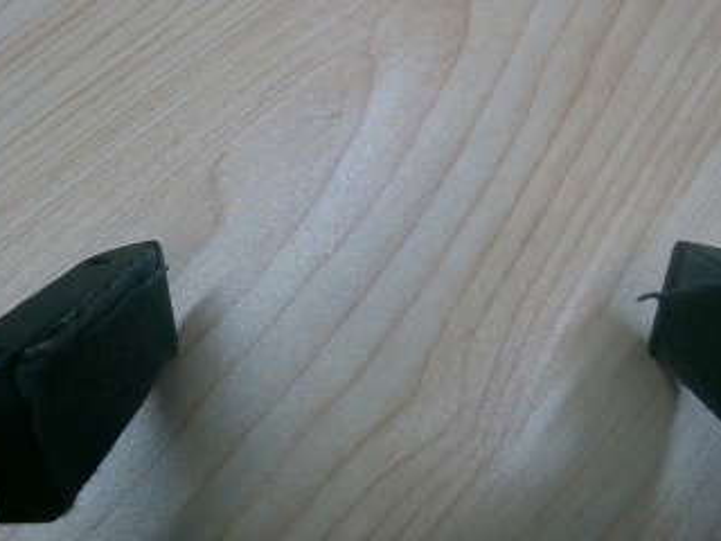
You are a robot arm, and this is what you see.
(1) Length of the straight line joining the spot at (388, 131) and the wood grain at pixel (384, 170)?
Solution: 1 cm
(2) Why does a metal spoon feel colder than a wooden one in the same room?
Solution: Metal carries heat away from your hand faster than wood does.
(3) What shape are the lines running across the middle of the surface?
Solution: They are long, wavy curves that run diagonally.
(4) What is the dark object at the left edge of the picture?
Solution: A black gripper finger
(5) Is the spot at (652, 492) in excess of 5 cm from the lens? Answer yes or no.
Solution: yes
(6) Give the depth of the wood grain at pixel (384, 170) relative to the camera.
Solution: 11 cm
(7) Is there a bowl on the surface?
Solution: No, there isn't
